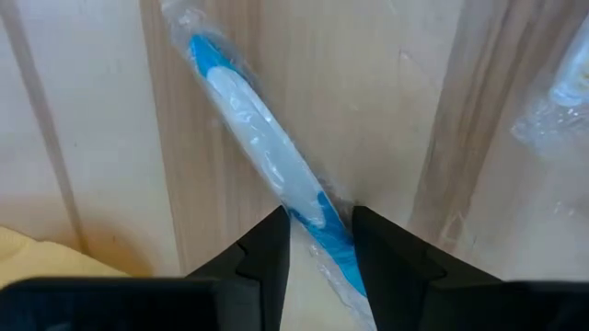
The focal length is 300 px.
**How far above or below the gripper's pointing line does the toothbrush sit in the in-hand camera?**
0.026 metres up

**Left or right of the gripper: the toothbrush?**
left

